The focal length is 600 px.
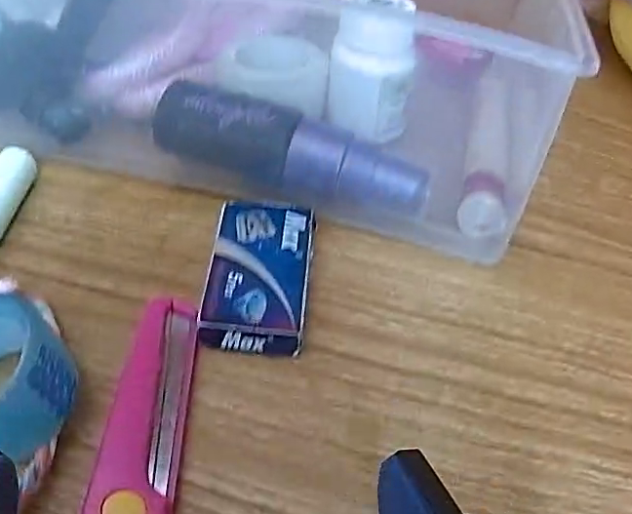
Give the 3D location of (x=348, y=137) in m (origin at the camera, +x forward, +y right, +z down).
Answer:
(0.163, 0.010, -0.033)

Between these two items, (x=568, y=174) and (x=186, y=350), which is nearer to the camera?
(x=186, y=350)

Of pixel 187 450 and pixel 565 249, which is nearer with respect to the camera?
pixel 187 450

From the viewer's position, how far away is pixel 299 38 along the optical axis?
144mm

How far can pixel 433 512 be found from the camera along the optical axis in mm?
90

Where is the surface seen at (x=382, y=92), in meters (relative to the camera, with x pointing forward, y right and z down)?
(0.150, 0.018, -0.042)

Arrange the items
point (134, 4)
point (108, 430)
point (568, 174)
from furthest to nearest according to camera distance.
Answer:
point (568, 174) > point (134, 4) > point (108, 430)

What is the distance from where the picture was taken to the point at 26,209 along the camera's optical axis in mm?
188

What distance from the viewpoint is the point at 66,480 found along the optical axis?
0.405 feet

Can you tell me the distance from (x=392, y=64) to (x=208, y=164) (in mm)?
71

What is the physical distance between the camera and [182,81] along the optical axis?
16.4 centimetres

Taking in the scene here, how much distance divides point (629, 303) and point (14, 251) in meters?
0.199

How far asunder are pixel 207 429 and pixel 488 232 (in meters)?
0.097

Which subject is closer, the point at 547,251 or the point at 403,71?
the point at 403,71

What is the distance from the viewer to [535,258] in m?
0.188

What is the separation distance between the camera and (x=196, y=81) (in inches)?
6.40

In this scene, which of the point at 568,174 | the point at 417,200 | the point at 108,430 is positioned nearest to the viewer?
the point at 108,430

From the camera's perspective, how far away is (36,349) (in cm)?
12.1

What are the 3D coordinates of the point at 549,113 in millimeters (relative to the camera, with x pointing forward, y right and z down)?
(139, 59, -36)

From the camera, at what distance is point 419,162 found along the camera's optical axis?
163 mm

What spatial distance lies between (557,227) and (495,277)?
0.127 ft

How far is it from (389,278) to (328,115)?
0.050m

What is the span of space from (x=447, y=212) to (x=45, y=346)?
0.115m
